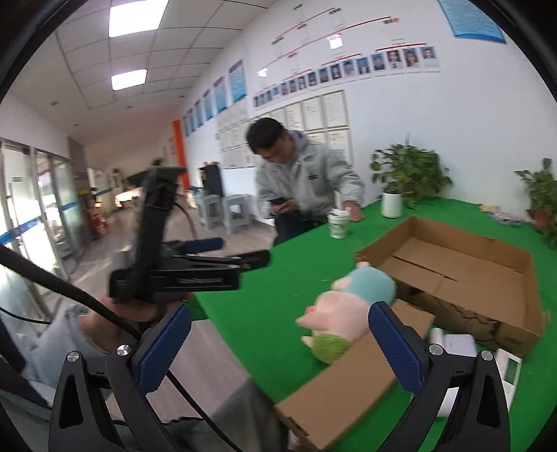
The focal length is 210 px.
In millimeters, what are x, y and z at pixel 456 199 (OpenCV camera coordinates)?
(1169, -289, 1032)

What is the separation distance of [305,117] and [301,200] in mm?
1182

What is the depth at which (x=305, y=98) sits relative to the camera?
1735mm

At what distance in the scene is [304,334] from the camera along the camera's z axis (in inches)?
14.47

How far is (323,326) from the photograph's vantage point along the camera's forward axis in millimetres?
301

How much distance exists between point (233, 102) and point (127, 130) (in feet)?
13.890

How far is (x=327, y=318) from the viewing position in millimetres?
303

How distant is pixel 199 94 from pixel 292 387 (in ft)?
16.777

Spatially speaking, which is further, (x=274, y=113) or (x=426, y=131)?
(x=274, y=113)

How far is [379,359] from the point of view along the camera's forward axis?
23.5 cm

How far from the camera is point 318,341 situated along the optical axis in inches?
11.46

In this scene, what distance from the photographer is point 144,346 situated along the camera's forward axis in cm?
6.8

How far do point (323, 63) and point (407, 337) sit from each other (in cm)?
215.8

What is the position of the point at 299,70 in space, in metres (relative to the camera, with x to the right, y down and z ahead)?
(0.207, -1.734, 1.621)

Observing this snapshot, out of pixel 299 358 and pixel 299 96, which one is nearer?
pixel 299 358

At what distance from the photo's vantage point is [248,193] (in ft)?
10.640

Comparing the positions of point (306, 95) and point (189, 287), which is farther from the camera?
point (306, 95)
